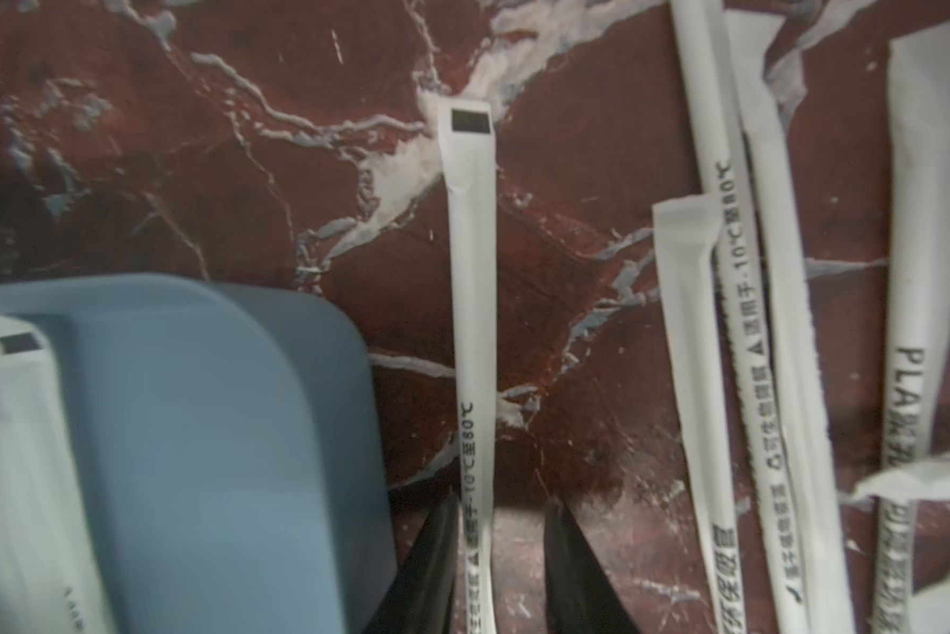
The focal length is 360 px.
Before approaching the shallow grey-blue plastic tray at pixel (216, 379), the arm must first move 84 millimetres to the left and 24 millimetres up.
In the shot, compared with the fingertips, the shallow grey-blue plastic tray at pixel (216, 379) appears higher.
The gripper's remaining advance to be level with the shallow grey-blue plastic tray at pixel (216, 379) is 23 millimetres.
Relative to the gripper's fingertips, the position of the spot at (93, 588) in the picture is lower.
